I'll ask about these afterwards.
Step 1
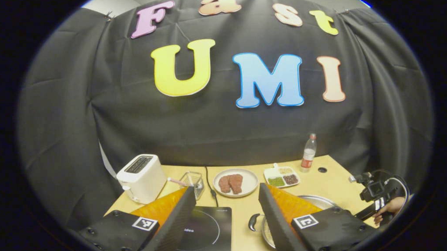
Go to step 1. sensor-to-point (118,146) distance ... 77.6 centimeters
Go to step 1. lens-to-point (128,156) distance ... 80.4 centimeters
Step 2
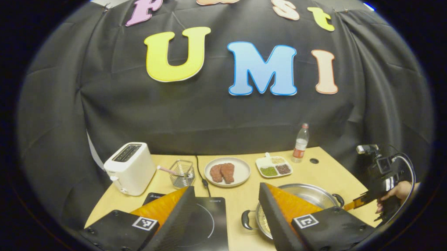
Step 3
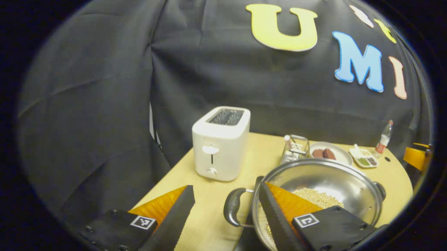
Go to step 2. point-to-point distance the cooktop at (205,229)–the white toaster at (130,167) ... 36.7 centimeters
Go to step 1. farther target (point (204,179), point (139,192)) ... point (204,179)
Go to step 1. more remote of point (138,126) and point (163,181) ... point (138,126)
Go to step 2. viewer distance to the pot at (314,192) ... 37.6 centimeters
